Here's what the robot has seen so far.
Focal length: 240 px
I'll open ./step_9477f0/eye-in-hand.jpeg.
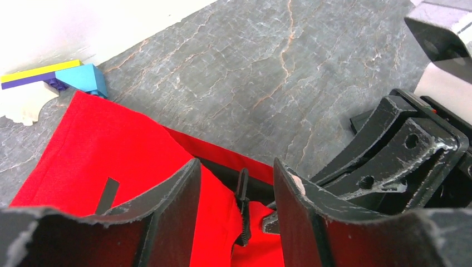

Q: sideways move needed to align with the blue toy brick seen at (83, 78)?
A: 200 mm left
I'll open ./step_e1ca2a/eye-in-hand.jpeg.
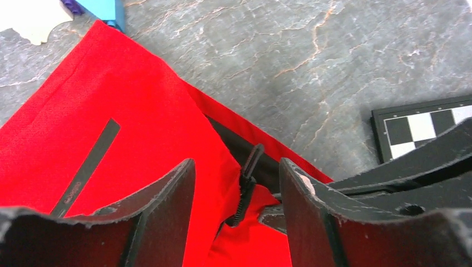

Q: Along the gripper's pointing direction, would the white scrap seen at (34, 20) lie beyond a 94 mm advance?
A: yep
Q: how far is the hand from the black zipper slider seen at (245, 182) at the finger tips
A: approximately 12 mm
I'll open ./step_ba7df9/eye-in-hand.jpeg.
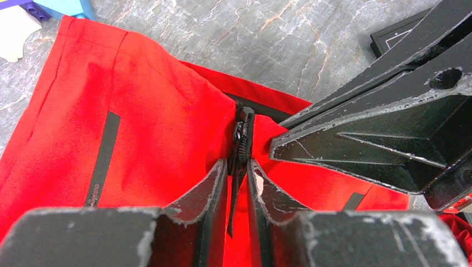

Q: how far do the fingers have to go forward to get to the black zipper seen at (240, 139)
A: approximately 7 mm
